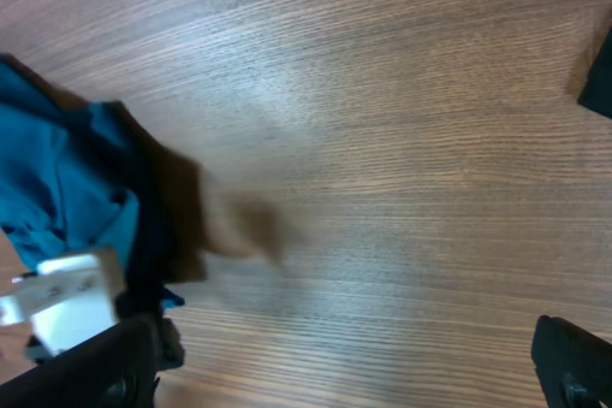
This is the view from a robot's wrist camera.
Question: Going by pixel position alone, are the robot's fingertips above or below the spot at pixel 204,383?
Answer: above

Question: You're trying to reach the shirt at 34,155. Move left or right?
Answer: left

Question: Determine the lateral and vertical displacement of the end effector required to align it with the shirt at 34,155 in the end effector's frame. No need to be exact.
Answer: left: 30 centimeters; down: 5 centimeters

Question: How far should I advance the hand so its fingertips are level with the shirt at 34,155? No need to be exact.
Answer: 26 centimeters

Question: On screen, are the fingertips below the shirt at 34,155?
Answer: yes

